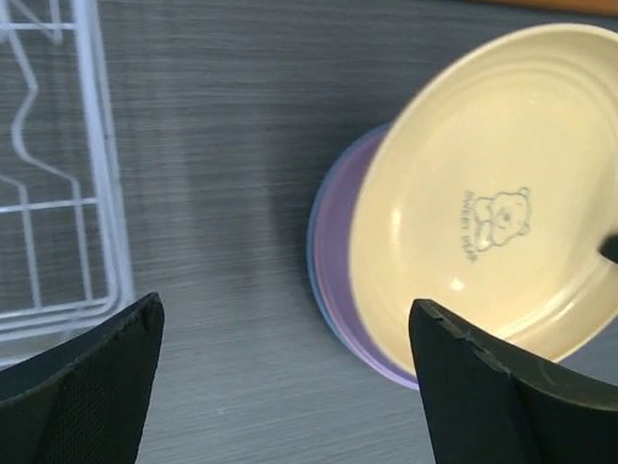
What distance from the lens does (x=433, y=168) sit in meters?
0.251

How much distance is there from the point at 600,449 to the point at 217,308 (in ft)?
0.965

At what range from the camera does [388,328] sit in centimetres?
25.5

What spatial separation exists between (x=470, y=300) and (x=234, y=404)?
6.84 inches

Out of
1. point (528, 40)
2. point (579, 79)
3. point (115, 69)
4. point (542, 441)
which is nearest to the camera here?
point (542, 441)

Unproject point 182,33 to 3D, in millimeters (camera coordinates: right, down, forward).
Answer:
(-89, -140, 343)

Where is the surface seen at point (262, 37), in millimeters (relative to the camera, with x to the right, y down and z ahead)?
(-34, -144, 361)

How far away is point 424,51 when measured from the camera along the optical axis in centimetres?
40.3

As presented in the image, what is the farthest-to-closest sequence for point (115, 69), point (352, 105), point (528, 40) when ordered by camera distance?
point (352, 105), point (115, 69), point (528, 40)

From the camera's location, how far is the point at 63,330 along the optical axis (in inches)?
11.91

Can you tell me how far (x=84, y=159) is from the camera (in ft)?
1.037

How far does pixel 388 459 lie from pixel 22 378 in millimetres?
337

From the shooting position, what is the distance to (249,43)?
358mm

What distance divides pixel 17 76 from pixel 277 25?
18.2 centimetres

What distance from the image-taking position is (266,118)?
357 millimetres

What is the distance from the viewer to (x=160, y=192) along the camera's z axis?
0.329m

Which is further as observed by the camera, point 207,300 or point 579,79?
point 207,300

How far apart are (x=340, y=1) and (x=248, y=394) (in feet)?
1.003

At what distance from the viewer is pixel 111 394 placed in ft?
0.335

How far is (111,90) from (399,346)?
9.79 inches

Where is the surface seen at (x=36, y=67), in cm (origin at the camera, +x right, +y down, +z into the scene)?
(-17.7, -10.7, 31.1)

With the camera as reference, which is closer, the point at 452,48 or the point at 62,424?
the point at 62,424

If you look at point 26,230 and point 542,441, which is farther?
point 26,230
